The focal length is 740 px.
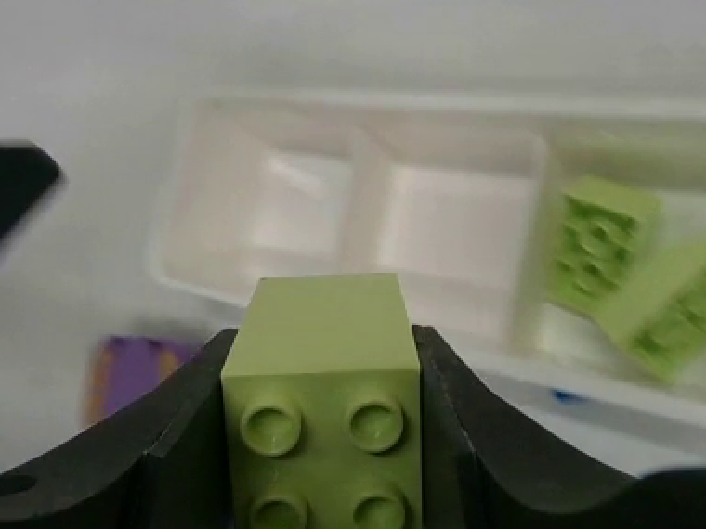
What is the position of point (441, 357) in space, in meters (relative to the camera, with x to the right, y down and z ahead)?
(0.015, 0.015, 0.123)

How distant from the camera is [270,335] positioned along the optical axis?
5.15 inches

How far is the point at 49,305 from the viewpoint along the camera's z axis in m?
0.507

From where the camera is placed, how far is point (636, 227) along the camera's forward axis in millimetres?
262

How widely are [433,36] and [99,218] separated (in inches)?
10.23

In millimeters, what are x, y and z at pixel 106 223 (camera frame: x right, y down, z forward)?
(-163, -27, 486)

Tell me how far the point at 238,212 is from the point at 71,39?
25.6 centimetres

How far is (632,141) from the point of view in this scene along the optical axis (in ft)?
0.834

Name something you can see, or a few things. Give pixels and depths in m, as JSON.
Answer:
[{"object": "yellow-green four-stud brick", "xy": [322, 401], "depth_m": 0.114}, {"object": "white three-compartment tray", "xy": [474, 110], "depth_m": 0.273}]

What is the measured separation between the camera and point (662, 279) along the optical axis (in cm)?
24.9

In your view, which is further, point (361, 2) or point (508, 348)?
point (361, 2)

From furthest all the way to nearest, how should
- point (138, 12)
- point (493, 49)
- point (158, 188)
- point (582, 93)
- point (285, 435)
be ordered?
point (138, 12)
point (158, 188)
point (493, 49)
point (582, 93)
point (285, 435)

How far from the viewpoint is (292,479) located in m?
0.116

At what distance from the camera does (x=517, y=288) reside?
0.276 metres

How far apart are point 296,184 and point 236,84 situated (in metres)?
0.087

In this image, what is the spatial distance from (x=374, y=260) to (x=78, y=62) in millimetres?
318

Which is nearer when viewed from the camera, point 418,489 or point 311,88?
point 418,489

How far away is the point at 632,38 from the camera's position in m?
0.307
